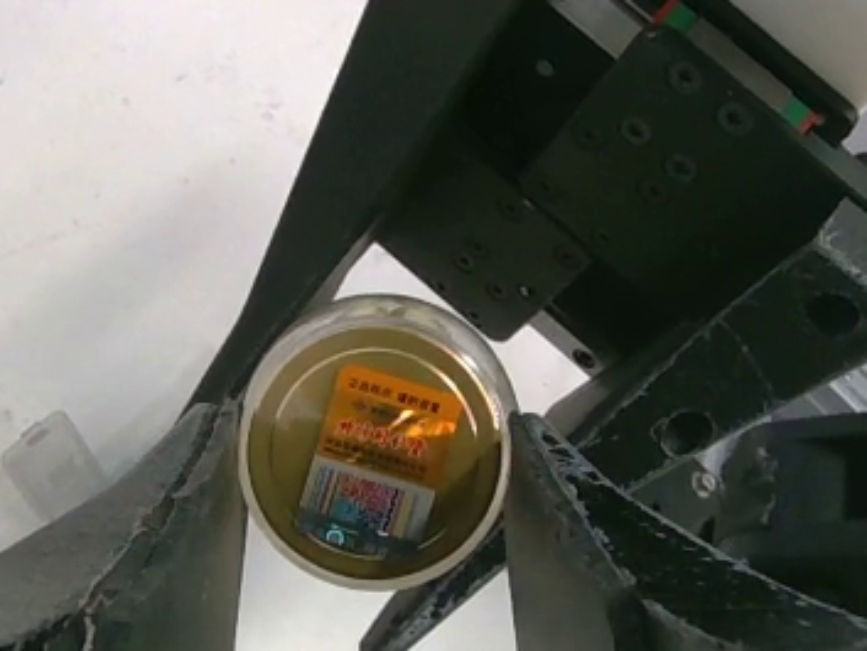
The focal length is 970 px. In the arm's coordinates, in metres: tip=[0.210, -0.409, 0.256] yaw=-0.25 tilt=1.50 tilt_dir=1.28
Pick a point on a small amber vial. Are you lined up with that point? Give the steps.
Small amber vial: pixel (374, 409)
Where the gripper would land, going straight down: (379, 430)
Gap right in the image ≈ -0.007 m
Gap up in the image ≈ -0.003 m
Image right, in the arm's axes = (cos(yaw), sin(yaw)) = (cos(-0.25), sin(-0.25)) = (0.969, -0.247)
Image up, in the arm's axes = (-sin(yaw), cos(yaw)) = (0.247, 0.969)
Move = gap right × image right + gap up × image up = -0.007 × (0.969, -0.247) + (-0.003) × (0.247, 0.969) = (-0.008, -0.001) m
Goal = tip + move = (0.210, -0.409) + (-0.008, -0.001) = (0.202, -0.410) m
Length of the move = √((-0.008)² + (-0.001)²) = 0.008 m
Lined up (within 0.02 m)? 0.008 < 0.02, so yes
